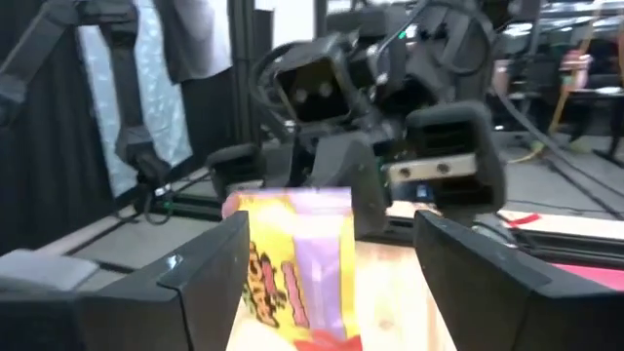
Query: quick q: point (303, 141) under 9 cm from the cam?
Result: No
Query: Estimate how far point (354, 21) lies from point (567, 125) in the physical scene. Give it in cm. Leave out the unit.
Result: 433
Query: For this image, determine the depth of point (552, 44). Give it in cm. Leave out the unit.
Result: 324
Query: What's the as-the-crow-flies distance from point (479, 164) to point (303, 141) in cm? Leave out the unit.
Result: 10
